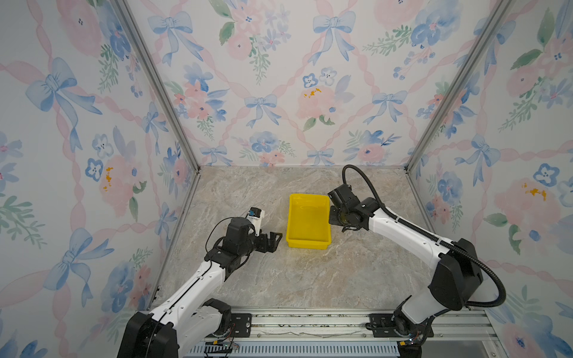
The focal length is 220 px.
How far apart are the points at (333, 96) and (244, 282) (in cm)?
83.8
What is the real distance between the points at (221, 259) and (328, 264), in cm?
46.4
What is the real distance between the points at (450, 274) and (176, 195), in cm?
108.2
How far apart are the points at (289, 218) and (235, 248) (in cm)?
34.8
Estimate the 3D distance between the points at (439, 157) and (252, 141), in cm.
89.4
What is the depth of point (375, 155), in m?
1.20
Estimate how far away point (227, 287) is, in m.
0.84
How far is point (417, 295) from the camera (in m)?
0.58
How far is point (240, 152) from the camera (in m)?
1.19
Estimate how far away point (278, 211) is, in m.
1.05
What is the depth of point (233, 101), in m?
0.97
